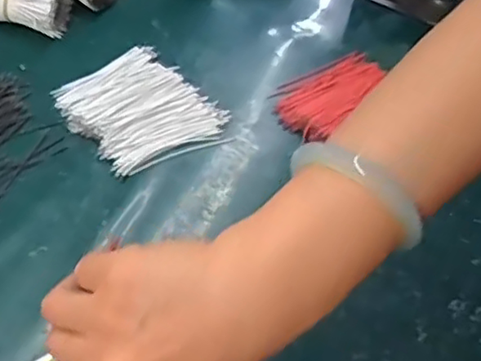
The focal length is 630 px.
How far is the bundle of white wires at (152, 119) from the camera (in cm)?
47.6
